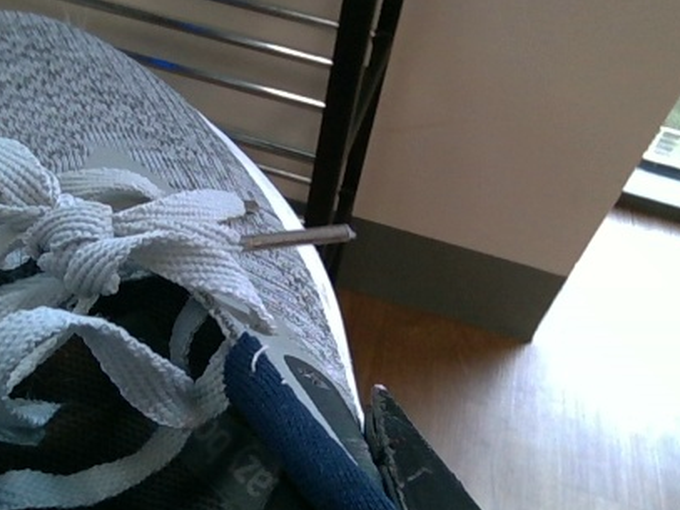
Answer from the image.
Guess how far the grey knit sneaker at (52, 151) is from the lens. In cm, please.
The grey knit sneaker at (52, 151) is at a depth of 15.5cm.
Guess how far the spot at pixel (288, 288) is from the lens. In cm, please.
The spot at pixel (288, 288) is at a depth of 13.6cm.
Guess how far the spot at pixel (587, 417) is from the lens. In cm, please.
The spot at pixel (587, 417) is at a depth of 75.6cm.
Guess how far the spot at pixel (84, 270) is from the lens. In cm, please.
The spot at pixel (84, 270) is at a depth of 10.5cm.
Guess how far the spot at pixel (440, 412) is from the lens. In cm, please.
The spot at pixel (440, 412) is at a depth of 71.7cm.
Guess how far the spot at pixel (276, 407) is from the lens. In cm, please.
The spot at pixel (276, 407) is at a depth of 7.4cm.
